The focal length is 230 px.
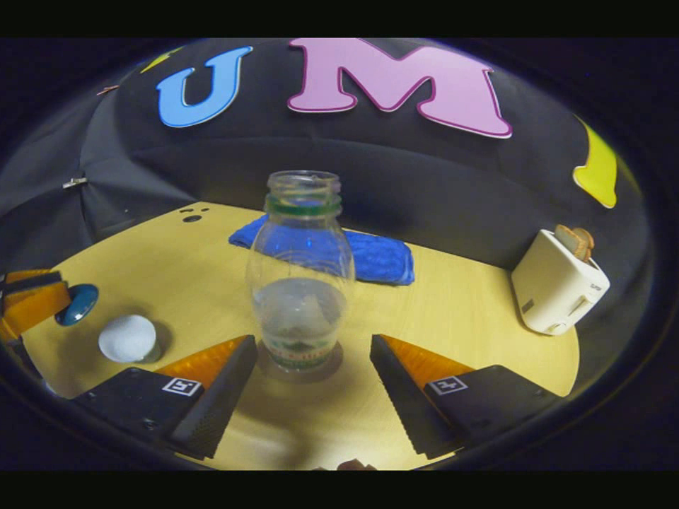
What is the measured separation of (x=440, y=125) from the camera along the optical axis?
0.888 feet

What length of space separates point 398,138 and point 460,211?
0.603 feet

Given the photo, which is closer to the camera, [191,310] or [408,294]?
[191,310]

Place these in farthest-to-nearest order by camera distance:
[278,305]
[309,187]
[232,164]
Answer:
1. [232,164]
2. [278,305]
3. [309,187]

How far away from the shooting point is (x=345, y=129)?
1.069ft

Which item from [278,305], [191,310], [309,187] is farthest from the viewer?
[191,310]

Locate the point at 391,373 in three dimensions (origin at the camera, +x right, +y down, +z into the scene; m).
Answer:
(0.031, 0.073, 0.105)

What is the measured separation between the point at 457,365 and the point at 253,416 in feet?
0.599

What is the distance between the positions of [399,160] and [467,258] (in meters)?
0.287

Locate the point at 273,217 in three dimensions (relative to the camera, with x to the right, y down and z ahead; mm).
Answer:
(-28, -19, 93)

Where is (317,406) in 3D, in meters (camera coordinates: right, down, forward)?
(-0.016, 0.166, 0.170)

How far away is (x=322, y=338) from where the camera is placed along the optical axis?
141mm

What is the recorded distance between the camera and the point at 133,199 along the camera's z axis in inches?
17.64

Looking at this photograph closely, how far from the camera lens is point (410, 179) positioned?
14.26 inches

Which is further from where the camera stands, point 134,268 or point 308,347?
point 134,268

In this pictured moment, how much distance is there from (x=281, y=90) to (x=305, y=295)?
0.403 m

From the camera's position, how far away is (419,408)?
0.070 metres

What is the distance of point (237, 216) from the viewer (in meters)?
0.508

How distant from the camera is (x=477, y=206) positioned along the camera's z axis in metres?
0.347

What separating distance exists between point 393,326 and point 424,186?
0.878 ft

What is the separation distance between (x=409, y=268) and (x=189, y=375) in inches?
13.65

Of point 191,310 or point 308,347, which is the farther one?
point 191,310

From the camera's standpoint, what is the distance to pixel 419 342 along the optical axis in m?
0.261
